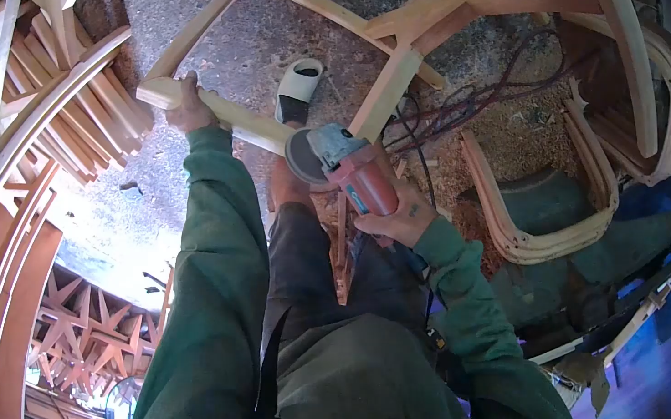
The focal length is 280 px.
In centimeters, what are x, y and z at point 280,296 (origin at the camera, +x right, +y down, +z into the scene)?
(-10.2, 16.4, 50.0)

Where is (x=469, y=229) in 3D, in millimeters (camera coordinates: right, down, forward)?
(592, 83, 1131)

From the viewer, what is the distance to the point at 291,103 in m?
0.841

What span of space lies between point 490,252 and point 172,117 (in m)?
1.183

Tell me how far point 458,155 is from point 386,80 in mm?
724

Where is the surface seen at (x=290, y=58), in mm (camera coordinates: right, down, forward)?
(-125, -464, 763)

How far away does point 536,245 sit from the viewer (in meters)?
0.733

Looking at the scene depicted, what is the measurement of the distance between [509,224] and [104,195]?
180.3 cm

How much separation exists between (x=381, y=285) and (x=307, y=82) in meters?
0.624

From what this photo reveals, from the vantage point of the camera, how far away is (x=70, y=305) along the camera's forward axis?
5.561 feet

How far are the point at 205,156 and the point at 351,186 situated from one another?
203 millimetres

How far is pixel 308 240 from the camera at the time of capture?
0.577 meters

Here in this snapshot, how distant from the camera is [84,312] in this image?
5.498ft

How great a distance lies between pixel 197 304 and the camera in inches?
9.61

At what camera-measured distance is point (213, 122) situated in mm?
366

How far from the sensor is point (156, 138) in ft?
3.026

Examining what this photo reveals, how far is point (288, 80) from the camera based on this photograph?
79.6cm

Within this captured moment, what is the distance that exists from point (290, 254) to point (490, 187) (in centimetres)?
70.4
